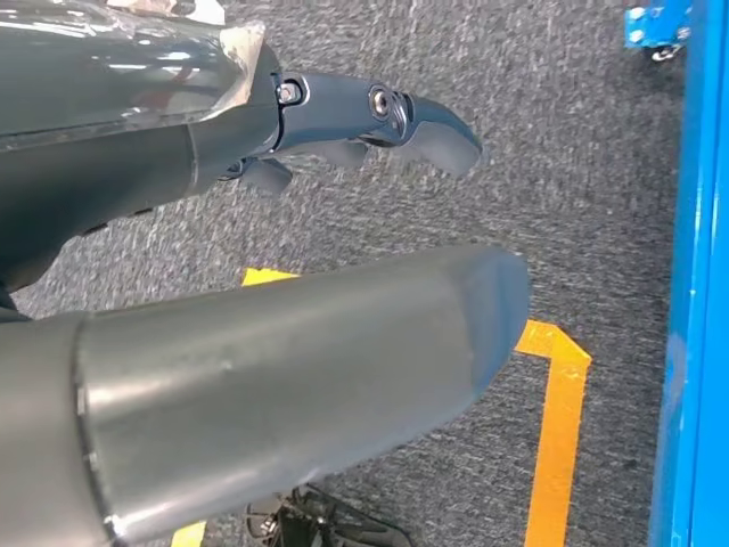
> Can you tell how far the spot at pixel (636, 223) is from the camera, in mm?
619
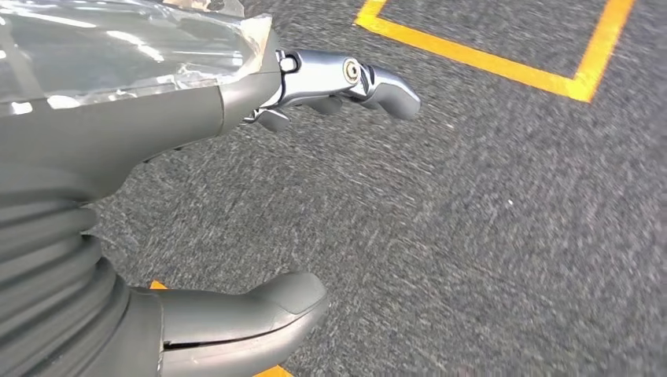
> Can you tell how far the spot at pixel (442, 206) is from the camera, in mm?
644
